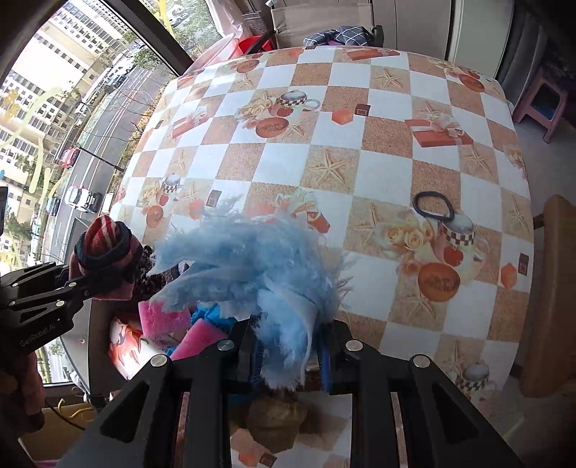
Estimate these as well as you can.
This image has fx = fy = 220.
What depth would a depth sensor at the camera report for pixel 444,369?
0.169 m.

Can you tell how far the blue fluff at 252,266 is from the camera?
0.098 m.

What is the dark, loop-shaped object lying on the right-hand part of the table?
A dark band, possibly a hair tie

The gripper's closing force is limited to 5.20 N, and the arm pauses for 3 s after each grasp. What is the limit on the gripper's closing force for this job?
The gripper's closing force is limited to 5.20 N.

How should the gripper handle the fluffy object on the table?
Grasp it gently and lift it slowly so that its soft strands are not pulled or snagged.

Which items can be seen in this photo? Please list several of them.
Patterned tablecloth, fluffy item, dark band, stool, chair

